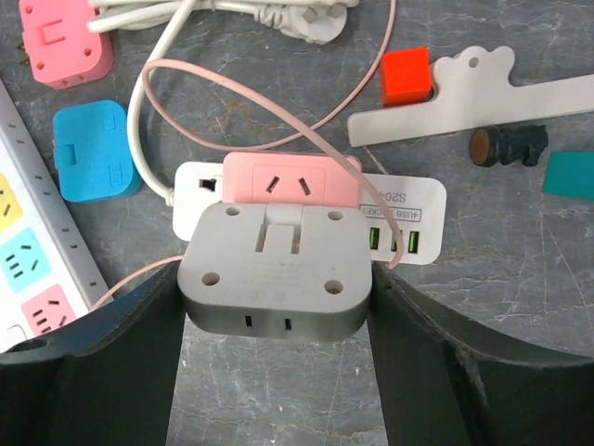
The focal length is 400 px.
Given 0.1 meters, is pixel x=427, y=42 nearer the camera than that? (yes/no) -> No
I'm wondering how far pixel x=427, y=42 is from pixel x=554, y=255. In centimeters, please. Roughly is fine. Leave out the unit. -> 15
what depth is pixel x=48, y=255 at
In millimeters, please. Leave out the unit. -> 255
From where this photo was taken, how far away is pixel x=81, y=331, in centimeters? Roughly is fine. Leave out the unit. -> 8
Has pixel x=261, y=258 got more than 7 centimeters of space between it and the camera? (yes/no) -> Yes
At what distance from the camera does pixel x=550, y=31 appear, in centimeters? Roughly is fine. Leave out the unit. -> 25
